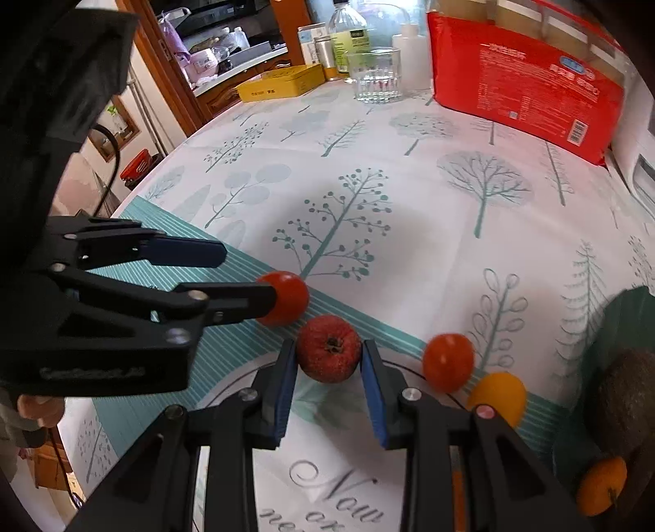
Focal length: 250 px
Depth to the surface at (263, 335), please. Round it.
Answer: 15 centimetres
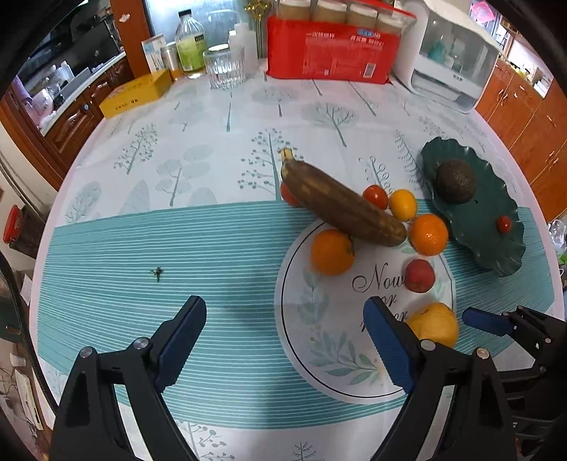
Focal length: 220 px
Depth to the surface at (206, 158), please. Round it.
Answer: 26 centimetres
